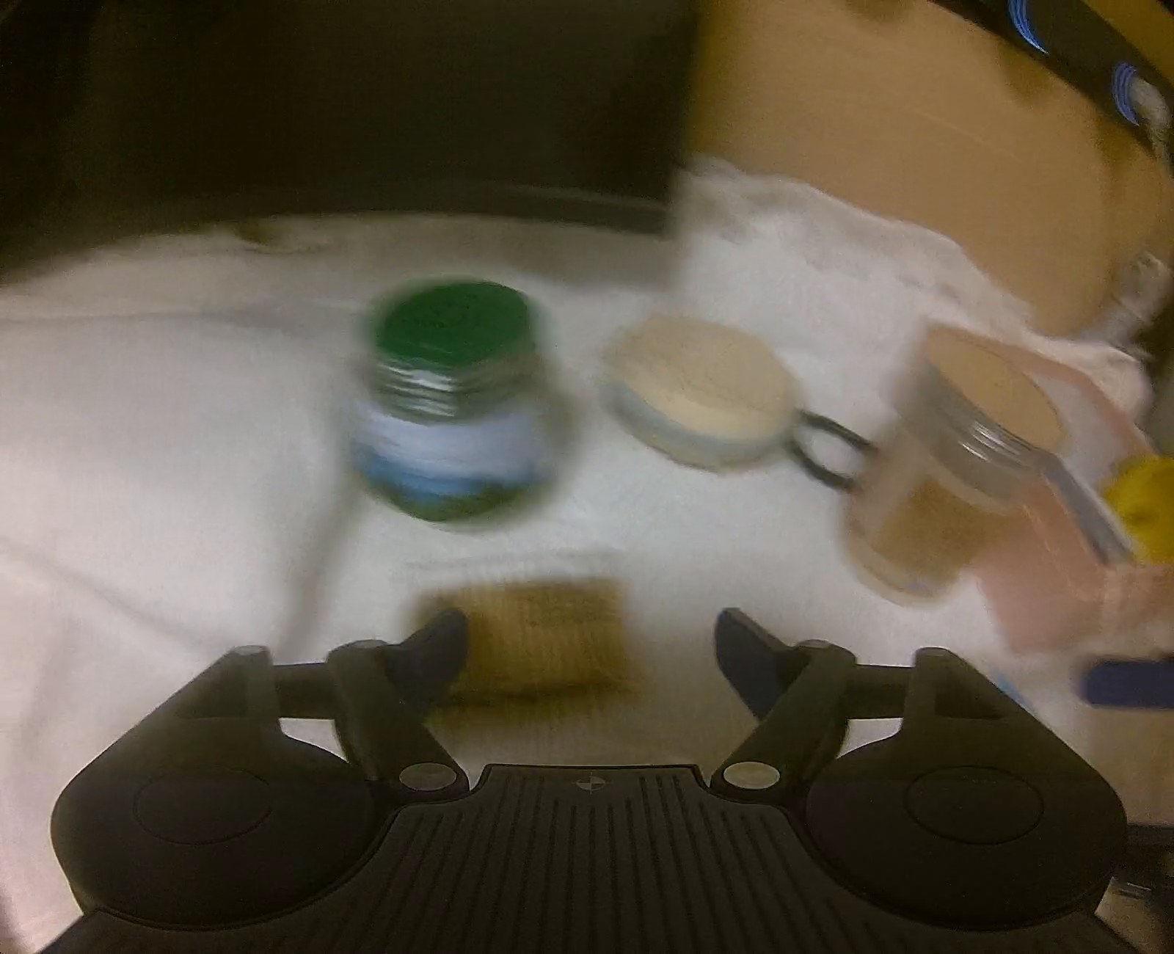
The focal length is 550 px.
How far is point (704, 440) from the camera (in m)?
0.241
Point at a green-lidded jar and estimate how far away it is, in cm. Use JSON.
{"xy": [454, 425], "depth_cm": 17.8}
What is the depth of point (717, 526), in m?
0.236
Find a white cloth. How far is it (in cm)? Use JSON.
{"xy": [841, 289], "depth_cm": 32.8}
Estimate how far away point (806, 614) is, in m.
0.210
